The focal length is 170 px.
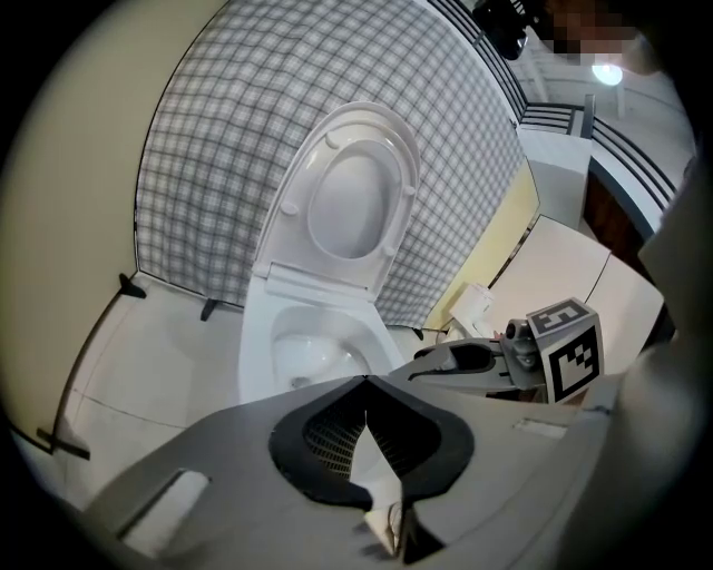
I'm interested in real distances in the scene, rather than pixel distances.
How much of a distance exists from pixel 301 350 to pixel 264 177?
58.8cm

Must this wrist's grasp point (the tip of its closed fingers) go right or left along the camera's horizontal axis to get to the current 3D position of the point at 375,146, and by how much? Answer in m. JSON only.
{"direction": "right", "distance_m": 0.037}

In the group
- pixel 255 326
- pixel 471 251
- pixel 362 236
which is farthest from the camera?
pixel 471 251

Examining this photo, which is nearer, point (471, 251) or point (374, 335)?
point (374, 335)

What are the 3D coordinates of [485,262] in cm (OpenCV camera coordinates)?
(106.8, -19.5, 121.8)

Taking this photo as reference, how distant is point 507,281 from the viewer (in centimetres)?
139.4

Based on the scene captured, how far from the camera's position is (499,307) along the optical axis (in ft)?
4.638

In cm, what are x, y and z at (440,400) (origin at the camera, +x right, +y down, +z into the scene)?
(4.0, 5.6, 6.7)

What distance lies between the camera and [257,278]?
36.5 centimetres

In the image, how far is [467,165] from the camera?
68.8 cm

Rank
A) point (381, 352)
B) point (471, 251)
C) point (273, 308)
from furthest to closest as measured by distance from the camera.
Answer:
point (471, 251) → point (381, 352) → point (273, 308)

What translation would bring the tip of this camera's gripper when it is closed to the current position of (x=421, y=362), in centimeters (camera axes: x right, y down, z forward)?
(6.6, 3.7, 7.1)

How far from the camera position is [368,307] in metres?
0.510

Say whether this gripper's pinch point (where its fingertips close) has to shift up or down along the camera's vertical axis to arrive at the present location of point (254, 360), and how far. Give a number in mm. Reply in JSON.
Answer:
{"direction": "down", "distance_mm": 60}

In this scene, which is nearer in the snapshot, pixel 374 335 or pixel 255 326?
pixel 255 326

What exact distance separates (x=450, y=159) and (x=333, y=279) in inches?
32.04

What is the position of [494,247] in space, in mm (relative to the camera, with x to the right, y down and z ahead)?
(1123, -312, 1156)

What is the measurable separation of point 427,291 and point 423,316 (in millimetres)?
290

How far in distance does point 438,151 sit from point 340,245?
25.99 inches

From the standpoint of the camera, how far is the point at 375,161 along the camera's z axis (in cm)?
41.8

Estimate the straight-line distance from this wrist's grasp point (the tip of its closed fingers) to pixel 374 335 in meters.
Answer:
0.330

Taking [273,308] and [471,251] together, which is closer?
[273,308]

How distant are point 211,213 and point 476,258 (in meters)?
1.610

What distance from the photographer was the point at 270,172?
1.582 ft

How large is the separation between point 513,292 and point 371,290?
5.547ft

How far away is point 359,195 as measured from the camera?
1.470 feet

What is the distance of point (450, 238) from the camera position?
0.936 metres
